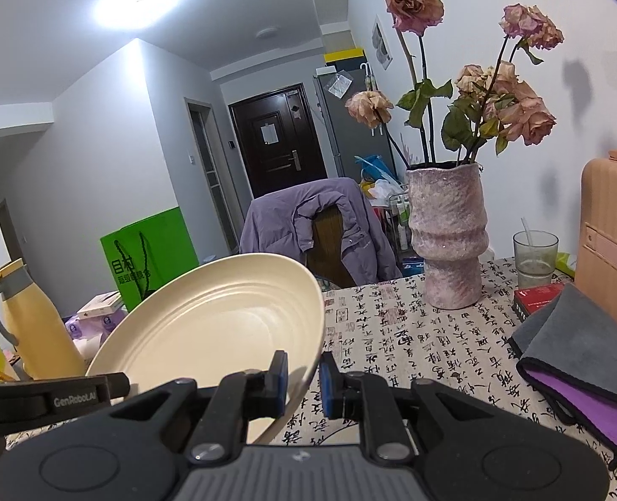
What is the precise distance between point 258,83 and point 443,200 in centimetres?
482.2

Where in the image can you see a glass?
(535, 254)

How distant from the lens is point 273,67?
4309 millimetres

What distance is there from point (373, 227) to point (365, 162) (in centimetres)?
145.1

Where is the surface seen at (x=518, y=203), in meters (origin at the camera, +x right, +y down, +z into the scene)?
(0.621, -0.157, 0.778)

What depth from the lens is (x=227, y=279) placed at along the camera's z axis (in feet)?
0.792

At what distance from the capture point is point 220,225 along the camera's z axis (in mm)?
3715

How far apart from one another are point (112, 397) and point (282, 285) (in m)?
0.142

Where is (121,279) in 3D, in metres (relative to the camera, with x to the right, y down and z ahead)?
(-0.405, 0.053, 0.599)

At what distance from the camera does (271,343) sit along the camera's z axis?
175 millimetres

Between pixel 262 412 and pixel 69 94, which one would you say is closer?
pixel 262 412

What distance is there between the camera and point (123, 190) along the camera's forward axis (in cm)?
275.9

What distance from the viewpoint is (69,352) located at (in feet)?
1.741

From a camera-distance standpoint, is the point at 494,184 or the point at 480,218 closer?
the point at 480,218

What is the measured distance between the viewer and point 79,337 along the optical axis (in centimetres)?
66.8

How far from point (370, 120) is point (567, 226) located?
0.516m

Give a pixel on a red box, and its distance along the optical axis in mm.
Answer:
(538, 296), 407 mm

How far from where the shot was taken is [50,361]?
47.5 centimetres
